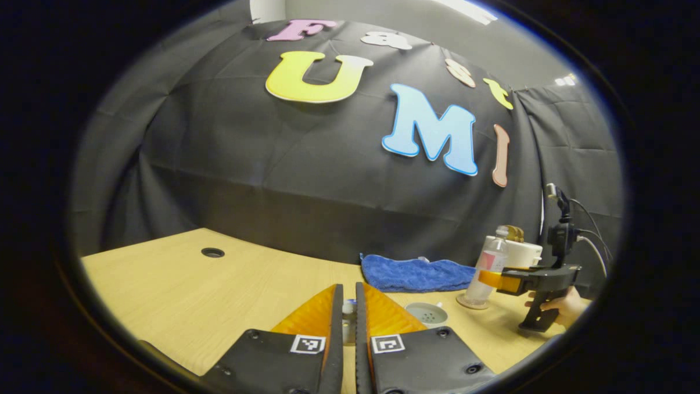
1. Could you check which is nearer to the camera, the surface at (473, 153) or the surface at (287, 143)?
surface at (287, 143)
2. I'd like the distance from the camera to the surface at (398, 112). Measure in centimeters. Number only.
53.3
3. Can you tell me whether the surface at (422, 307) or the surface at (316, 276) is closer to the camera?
surface at (422, 307)
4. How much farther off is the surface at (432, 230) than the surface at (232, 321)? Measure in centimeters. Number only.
40.6
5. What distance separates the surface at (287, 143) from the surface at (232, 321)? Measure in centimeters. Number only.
47.0
